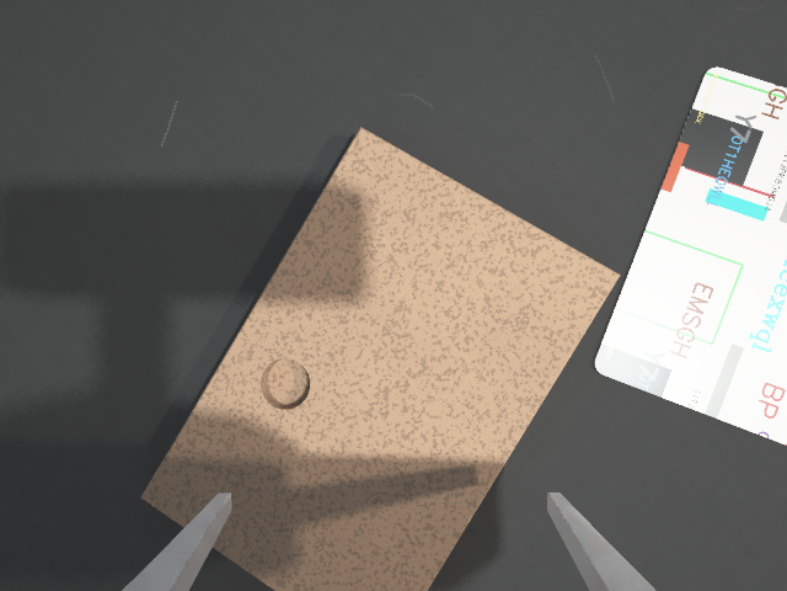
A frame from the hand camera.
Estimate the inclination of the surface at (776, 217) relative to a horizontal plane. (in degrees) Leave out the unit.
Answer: 0
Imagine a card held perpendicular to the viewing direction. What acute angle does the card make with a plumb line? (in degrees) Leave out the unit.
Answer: 84
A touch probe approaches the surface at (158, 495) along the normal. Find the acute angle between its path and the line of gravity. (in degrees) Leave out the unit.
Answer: 0
